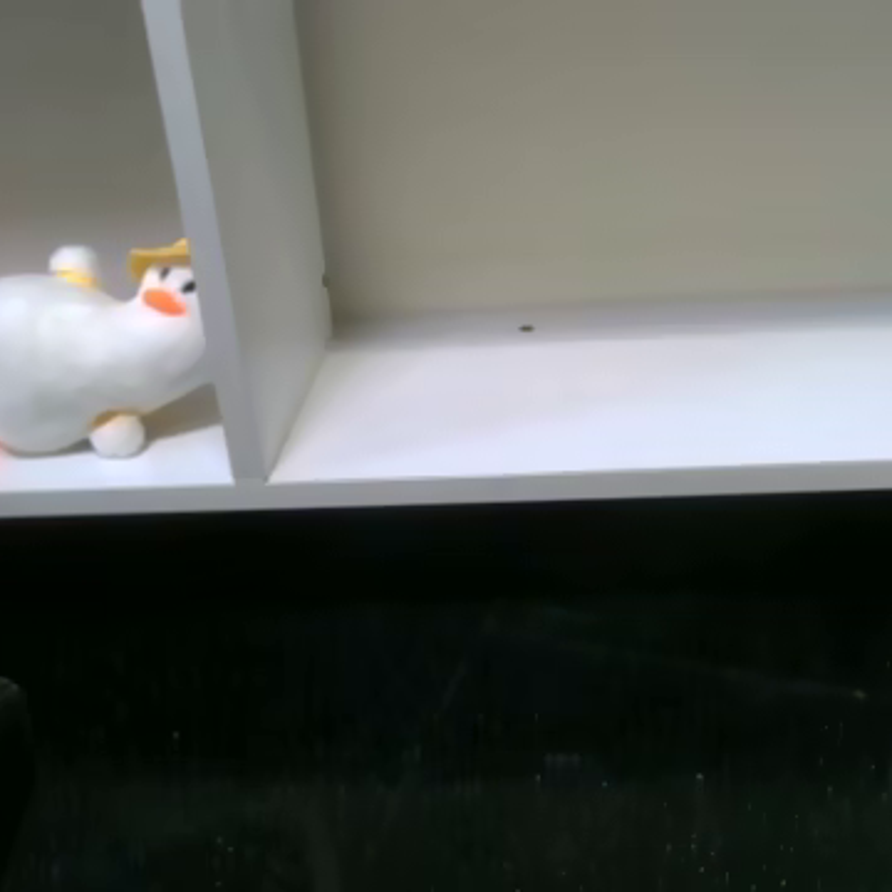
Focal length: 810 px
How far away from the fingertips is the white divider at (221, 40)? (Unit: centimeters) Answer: 26.5 cm.
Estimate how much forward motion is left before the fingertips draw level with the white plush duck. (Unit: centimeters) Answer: 23.3 cm.
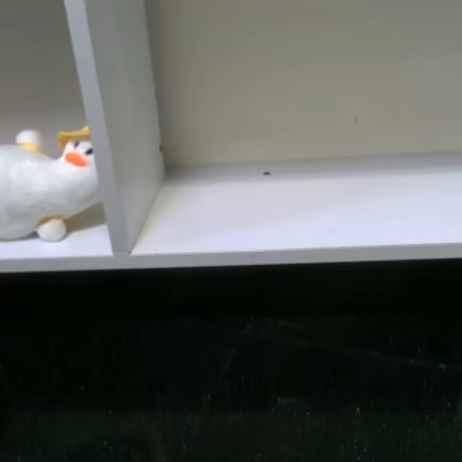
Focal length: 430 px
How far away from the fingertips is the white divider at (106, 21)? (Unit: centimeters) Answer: 26.5 cm.
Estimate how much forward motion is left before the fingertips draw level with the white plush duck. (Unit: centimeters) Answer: 23.3 cm.
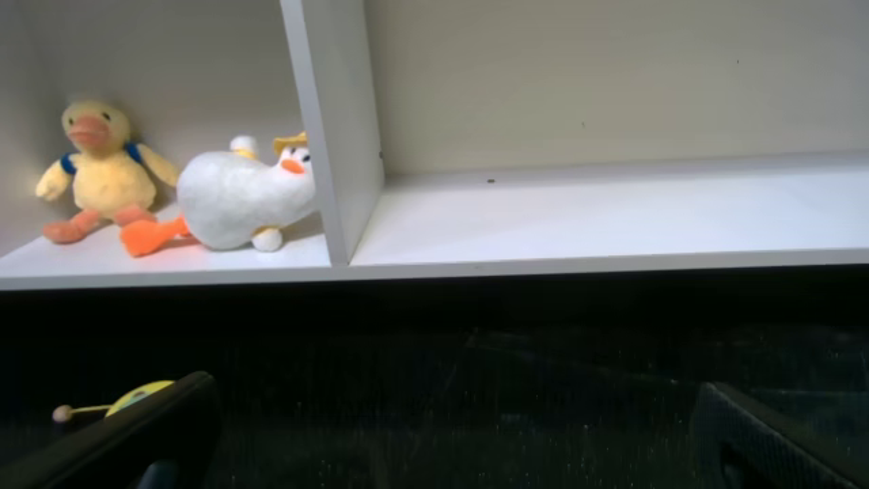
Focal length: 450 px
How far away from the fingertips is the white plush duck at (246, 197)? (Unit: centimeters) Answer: 27.8 cm.
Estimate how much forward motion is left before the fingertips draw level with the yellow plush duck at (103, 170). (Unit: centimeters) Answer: 31.4 cm.
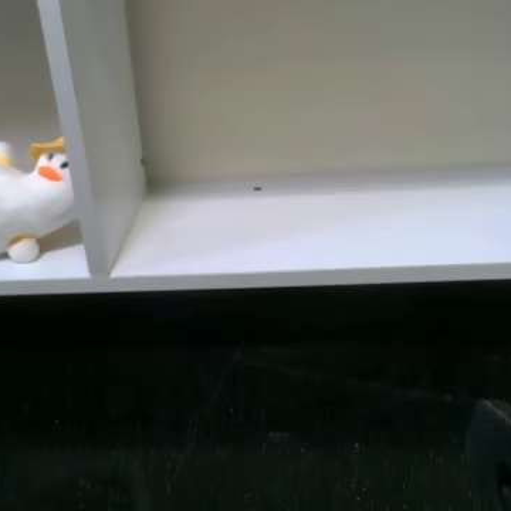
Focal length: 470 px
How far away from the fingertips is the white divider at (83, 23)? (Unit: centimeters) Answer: 26.5 cm.
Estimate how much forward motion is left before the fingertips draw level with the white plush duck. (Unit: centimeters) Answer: 23.3 cm.
